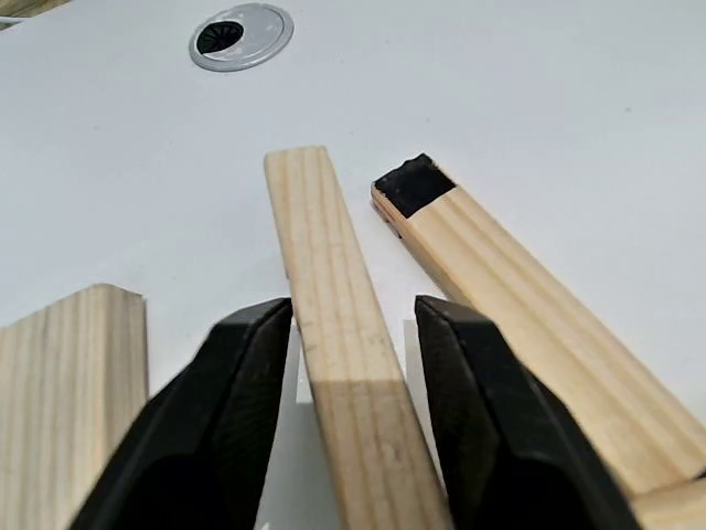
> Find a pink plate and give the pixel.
No pink plate in view, so I can't say.
> What depth does the camera see the surface at column 85, row 324 at?
~104 mm
> Check whether the camera can see a narrow crossbar. Answer yes or no.
yes
> hey which is further back, the surface at column 185, row 198 or the surface at column 17, row 496
the surface at column 185, row 198
